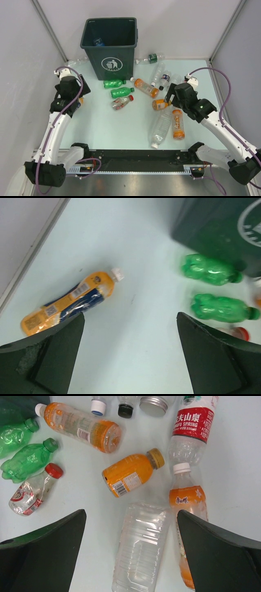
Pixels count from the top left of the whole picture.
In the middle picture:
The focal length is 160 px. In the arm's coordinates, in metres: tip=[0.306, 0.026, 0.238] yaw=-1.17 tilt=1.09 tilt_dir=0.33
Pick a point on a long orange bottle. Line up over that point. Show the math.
Long orange bottle: at (61, 307)
Where the gripper would land: (118, 324)
Offset right in the picture ~ -0.111 m
Offset up in the picture ~ 0.028 m
Picture right, in the arm's axes = (cos(yaw), sin(yaw)) = (cos(-1.17), sin(-1.17)) = (0.390, -0.921)
Picture up, in the arm's axes = (-sin(yaw), cos(yaw)) = (0.921, 0.390)
Move = offset right * picture right + offset up * picture up = -0.111 * (0.390, -0.921) + 0.028 * (0.921, 0.390) = (-0.018, 0.113) m
New position = tip + move = (0.306, 0.026) + (-0.018, 0.113) = (0.288, 0.139) m
Length of the move = sqrt((-0.018)**2 + 0.113**2) = 0.114 m
Lined up to begin with (within 0.02 m)? 0.114 >= 0.02, so no
